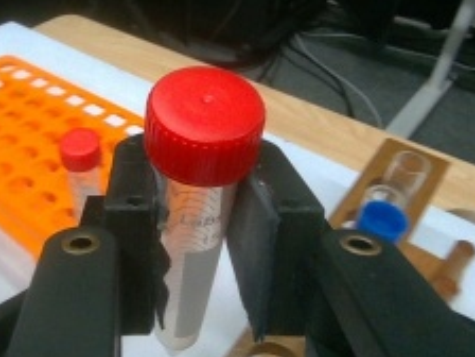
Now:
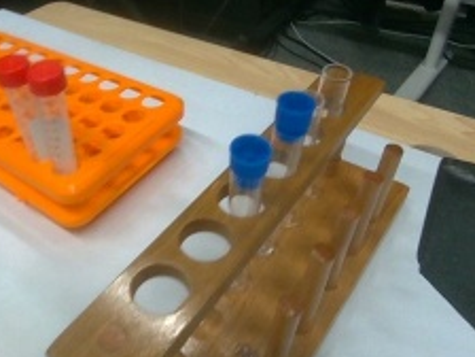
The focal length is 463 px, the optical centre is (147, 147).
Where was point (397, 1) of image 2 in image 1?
[405, 17]
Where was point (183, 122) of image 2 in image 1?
hidden
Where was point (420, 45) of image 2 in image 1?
[424, 64]
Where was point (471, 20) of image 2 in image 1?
[474, 40]
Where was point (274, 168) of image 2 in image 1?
hidden
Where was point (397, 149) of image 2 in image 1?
[468, 247]
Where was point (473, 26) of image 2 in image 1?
out of view
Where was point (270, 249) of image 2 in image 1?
hidden
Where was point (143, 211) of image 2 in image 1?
hidden
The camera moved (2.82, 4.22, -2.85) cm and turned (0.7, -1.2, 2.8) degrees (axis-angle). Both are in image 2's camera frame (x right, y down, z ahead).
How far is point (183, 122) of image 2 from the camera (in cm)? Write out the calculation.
In image 1: hidden, so can't triangulate
Estimated depth ≈ 40.3 cm
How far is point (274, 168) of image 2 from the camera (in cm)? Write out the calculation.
In image 1: hidden, so can't triangulate
Estimated depth ≈ 21.8 cm
